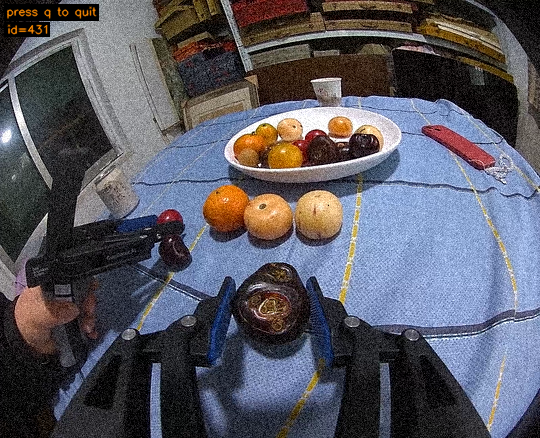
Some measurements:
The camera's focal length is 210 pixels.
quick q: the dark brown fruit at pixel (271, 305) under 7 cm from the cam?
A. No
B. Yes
A
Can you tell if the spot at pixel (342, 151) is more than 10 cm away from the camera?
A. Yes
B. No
A
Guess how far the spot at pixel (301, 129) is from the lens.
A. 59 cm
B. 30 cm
B
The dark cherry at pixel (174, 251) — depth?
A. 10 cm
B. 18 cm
B
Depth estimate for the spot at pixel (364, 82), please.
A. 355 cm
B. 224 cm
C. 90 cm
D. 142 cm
C
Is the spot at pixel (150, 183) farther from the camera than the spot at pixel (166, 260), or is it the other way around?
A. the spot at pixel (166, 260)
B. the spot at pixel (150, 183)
B
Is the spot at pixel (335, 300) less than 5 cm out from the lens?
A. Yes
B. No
B
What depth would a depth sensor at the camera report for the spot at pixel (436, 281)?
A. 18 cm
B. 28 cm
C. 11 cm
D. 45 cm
C
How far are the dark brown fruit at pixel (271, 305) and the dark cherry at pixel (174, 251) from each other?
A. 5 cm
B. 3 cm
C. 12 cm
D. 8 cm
C
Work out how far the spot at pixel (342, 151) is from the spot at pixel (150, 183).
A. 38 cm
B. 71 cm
A
